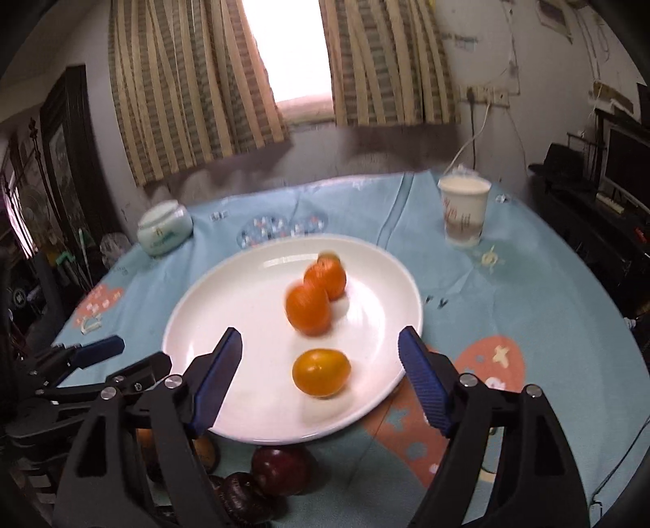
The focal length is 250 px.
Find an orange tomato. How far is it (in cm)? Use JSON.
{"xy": [326, 272], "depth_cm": 25.3}
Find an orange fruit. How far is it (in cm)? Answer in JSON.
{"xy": [321, 371], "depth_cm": 16.4}
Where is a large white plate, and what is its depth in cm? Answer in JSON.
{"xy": [240, 294], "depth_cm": 29.7}
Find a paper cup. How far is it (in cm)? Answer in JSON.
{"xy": [463, 193], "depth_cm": 25.5}
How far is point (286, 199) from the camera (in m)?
0.517
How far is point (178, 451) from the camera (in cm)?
4.2
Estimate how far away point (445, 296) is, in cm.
23.9
